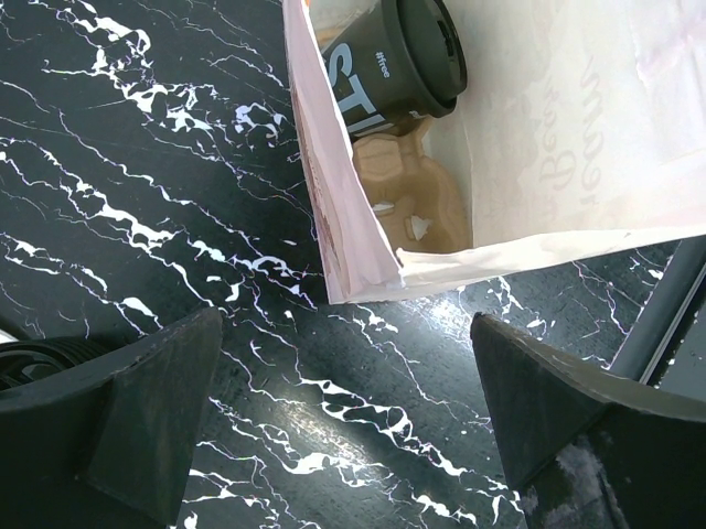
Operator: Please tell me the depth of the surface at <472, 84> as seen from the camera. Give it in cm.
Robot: 30.3
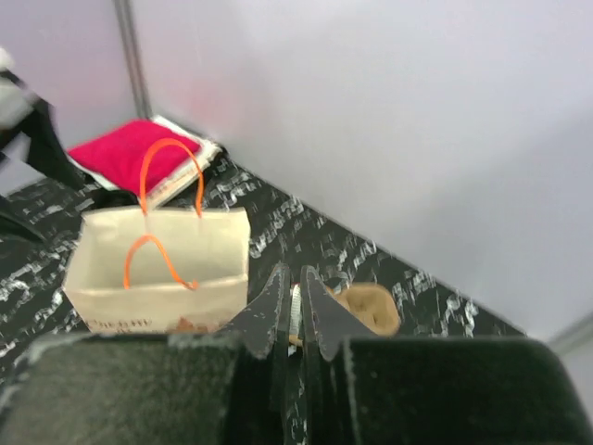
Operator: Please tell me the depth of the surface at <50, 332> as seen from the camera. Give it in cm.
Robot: 62.6
